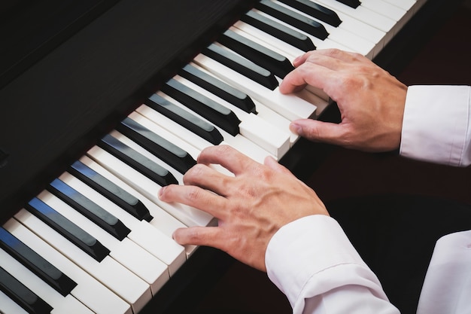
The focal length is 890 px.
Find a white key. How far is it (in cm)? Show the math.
Pixel: (114, 245)
Edges: (42, 192), (165, 281)
Size in the image = sqrt((165 - 42)^2 + (281 - 192)^2) = 152 px
Real size: about 14.3 cm
Distance from the camera = focal length * real size / size in the image = 890 * 14.3 / 152 = 83.7 cm
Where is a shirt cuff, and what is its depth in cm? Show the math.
Pixel: (309, 258)
Edges: (267, 273), (348, 242)
Size in the image = sqrt((348 - 267)^2 + (273 - 242)^2) = 87 px
Real size: about 8.2 cm
Distance from the camera = focal length * real size / size in the image = 890 * 8.2 / 87 = 83.9 cm
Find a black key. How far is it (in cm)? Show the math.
Pixel: (68, 229)
Edges: (29, 202), (105, 256)
Size in the image = sqrt((105 - 29)^2 + (256 - 202)^2) = 93 px
Real size: about 8.9 cm
Distance from the camera = focal length * real size / size in the image = 890 * 8.9 / 93 = 85.2 cm
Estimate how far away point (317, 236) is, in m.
0.84
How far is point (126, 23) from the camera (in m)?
0.96
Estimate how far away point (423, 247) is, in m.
0.94
